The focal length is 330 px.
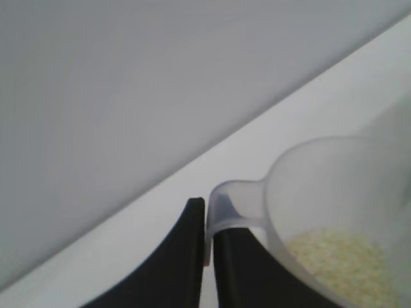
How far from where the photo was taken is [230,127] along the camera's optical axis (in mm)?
374

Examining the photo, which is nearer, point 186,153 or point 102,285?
point 102,285

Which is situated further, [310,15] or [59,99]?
[310,15]

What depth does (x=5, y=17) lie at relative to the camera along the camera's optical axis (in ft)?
0.77

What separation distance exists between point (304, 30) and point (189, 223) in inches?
13.36

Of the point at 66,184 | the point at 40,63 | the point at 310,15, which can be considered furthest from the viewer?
the point at 310,15

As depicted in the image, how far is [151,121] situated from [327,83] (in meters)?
0.20

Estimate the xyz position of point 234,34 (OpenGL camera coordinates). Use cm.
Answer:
(2.6, 11.4, -34.2)

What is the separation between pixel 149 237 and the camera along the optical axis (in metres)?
0.30

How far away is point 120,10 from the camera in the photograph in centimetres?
26.6

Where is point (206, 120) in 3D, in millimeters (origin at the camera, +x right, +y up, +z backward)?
(-3, 27, -362)

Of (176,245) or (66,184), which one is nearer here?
(176,245)

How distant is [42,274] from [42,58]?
0.683ft

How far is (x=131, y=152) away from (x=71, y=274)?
0.410 feet

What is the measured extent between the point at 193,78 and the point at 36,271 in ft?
0.82

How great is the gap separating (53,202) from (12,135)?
75 millimetres

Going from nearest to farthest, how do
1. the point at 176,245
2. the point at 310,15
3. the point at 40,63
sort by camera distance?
the point at 176,245, the point at 40,63, the point at 310,15

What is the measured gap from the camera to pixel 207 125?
363mm

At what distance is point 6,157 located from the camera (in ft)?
0.96

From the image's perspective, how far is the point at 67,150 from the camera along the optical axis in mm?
310

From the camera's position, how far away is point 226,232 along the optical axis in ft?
0.31

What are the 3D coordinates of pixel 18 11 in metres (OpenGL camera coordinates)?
(-0.134, 0.094, -0.235)

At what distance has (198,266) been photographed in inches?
3.05
